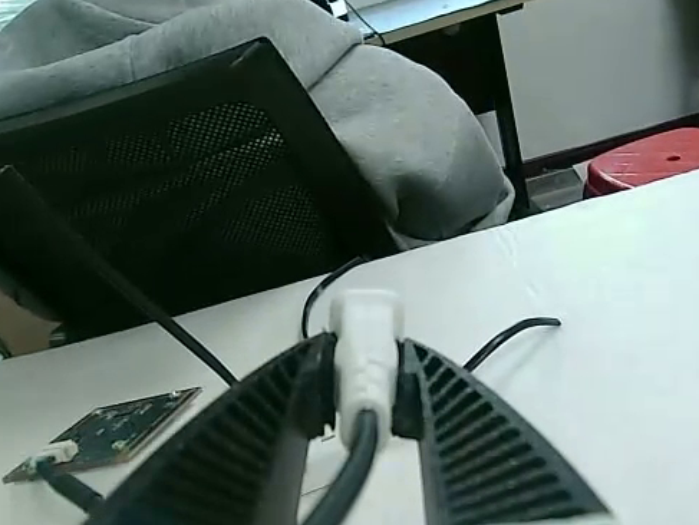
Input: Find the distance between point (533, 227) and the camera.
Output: about 17.8 inches
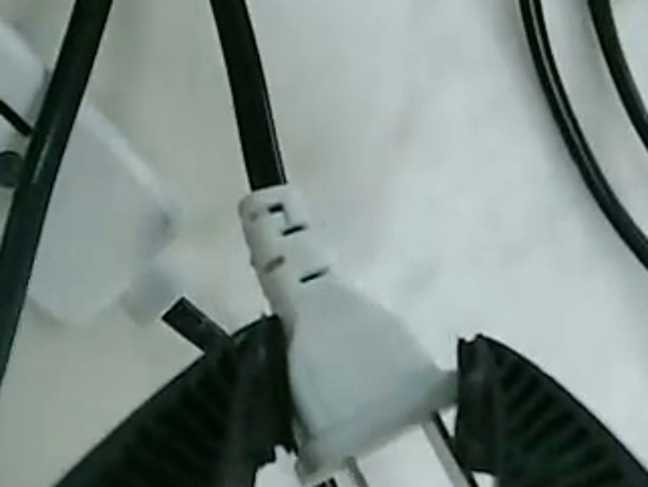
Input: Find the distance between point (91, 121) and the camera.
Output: about 5.6 inches
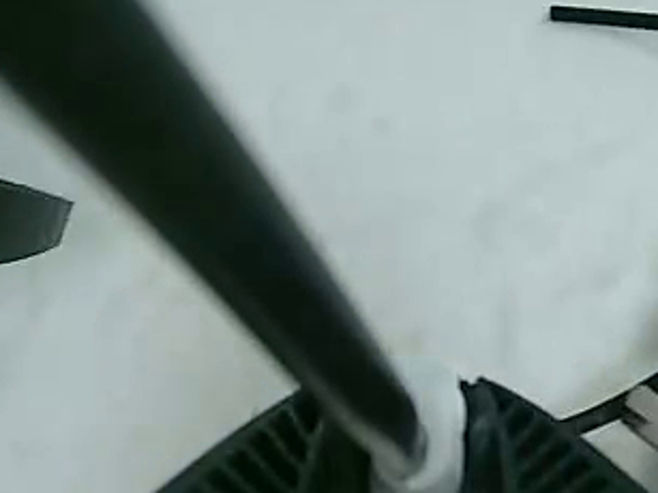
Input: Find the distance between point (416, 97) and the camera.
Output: about 12.3 inches
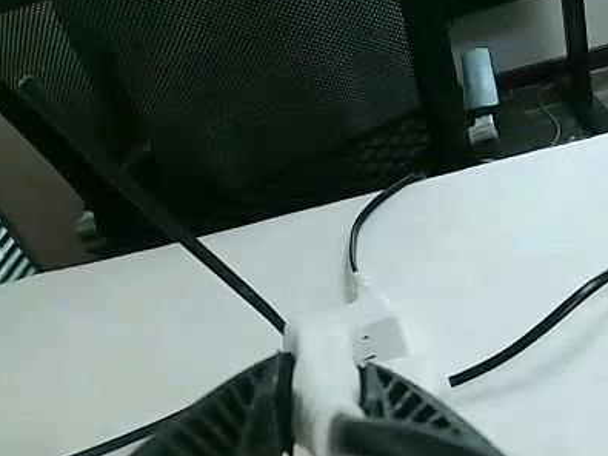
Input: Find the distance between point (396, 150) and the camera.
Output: about 28.4 inches
